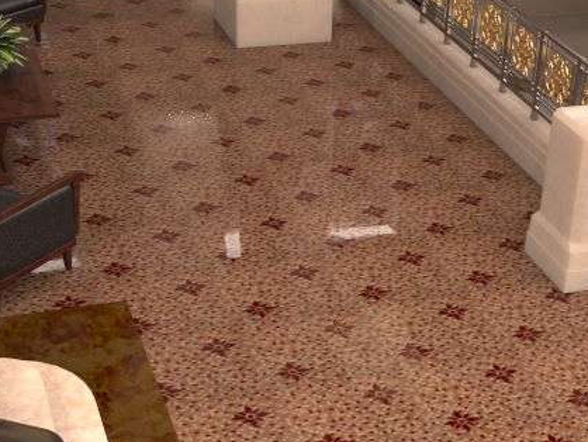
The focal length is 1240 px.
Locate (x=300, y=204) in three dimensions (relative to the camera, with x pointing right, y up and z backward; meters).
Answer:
(0.04, 0.08, -6.80)

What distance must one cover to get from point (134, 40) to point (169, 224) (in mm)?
2835

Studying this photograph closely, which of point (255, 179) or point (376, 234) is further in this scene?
point (255, 179)

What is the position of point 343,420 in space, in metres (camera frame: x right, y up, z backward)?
(0.20, -0.82, -5.05)

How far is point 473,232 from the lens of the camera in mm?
6544

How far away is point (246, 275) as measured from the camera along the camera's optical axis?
6103 mm

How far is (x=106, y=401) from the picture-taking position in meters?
5.15

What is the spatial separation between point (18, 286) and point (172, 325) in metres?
0.81

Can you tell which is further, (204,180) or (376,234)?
(204,180)

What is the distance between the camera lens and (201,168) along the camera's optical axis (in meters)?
7.18

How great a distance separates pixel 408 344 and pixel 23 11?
4.37 meters

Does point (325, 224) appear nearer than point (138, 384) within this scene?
No

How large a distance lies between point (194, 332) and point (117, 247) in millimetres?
908

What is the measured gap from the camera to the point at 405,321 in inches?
226

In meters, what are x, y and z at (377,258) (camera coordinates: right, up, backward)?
(0.43, -0.19, -6.28)

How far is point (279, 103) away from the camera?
26.5 feet

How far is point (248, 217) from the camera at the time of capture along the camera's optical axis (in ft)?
21.8

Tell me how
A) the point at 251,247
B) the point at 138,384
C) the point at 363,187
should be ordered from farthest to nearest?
the point at 363,187
the point at 251,247
the point at 138,384

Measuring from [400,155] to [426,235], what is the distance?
39.9 inches

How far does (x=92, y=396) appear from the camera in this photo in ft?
17.0

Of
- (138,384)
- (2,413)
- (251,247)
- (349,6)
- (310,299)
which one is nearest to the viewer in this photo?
(2,413)

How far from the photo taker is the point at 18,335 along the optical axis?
5589 millimetres

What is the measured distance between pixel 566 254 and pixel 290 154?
80.0 inches
